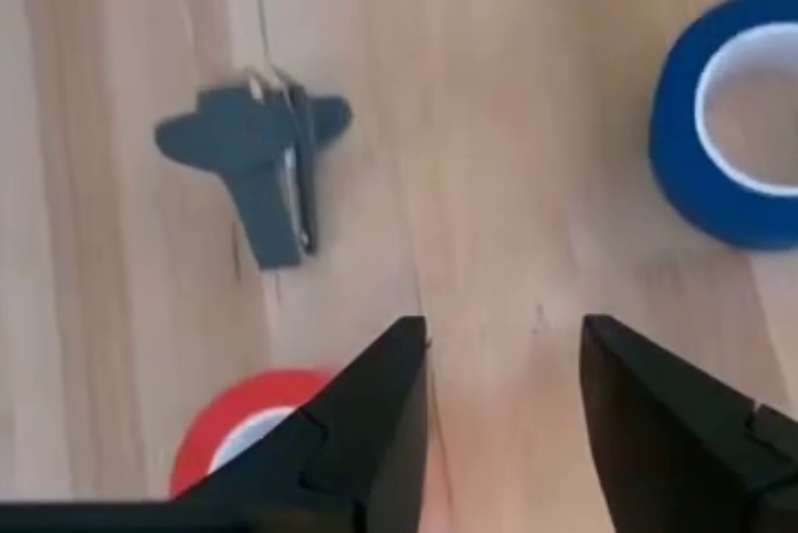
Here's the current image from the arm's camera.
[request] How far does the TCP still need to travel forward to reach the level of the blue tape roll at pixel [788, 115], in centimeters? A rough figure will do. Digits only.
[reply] 9
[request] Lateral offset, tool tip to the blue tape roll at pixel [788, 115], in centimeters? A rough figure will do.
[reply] 8 right
